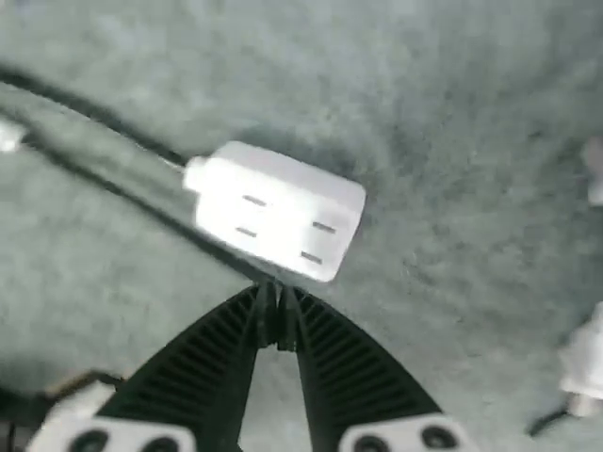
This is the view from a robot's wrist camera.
**Question:** The surface at (538, 338): less than 0.089 meters from camera?
**Answer:** no

**Question:** Please give distance of the surface at (490, 85) from the surface at (28, 53). In meters, please.
**Answer:** 0.139

**Question:** How far does the surface at (28, 53) lie from the point of view of this shot (meters)?
**Answer:** 0.131

**Question:** Quick sanity check: the surface at (524, 292) more than 0.086 meters out from the camera?
**Answer:** yes

**Question:** depth of the surface at (408, 179)
In meters, please.
**Answer:** 0.138

**Question:** Of the surface at (442, 280) and the surface at (490, 85), is the latter farther from the camera?
**Answer:** no

**Question:** How much distance separates the camera from the surface at (257, 145) (meters)?
**Answer:** 0.138

